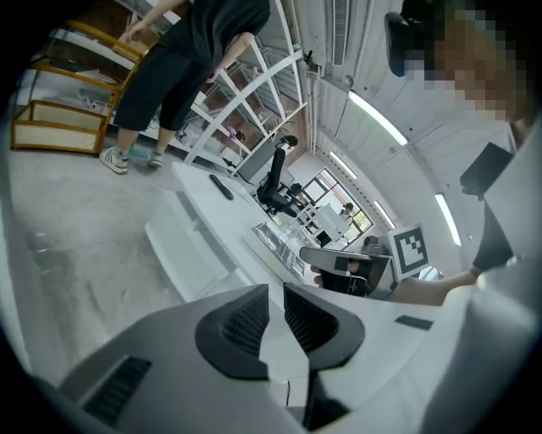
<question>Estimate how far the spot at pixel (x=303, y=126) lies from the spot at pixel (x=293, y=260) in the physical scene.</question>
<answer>about 4.29 m</answer>
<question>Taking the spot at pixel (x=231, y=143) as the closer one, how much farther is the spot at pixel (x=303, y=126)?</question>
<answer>about 1.07 m</answer>
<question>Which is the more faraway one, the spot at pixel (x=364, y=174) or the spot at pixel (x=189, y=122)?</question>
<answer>the spot at pixel (x=364, y=174)</answer>
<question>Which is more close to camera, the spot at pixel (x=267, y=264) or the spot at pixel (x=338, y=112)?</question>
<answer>the spot at pixel (x=267, y=264)</answer>
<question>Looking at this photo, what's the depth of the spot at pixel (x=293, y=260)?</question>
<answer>about 0.46 m</answer>
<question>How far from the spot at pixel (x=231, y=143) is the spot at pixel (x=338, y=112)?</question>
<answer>about 2.65 m</answer>
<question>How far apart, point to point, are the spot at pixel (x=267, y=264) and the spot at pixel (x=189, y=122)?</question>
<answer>about 2.19 m</answer>
